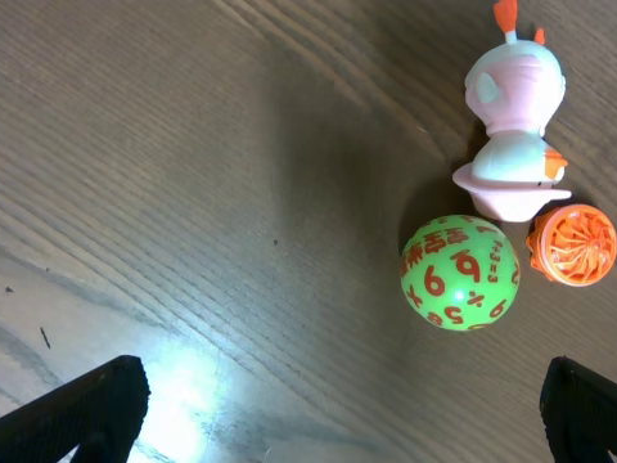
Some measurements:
If the gripper moved sideways into the pink-and-white duck-like toy, which side of the gripper, right or left, would trail behind the contact, as the camera sees it? Left
Should the camera swing right or left to bring the green ball toward the centre of the view? Right
If this photo were flipped upside down, would the pink-and-white duck-like toy appear above the green ball? No
If the green ball gets towed away from the middle of the image, which side goes first, right or left? Right
Placing a thin print of this photo face down on a lightbox and looking down through the paper, which side would the pink-and-white duck-like toy appear on: left or right? Left
If the camera panned right, would the orange disc's distance from the centre of the view grow? No
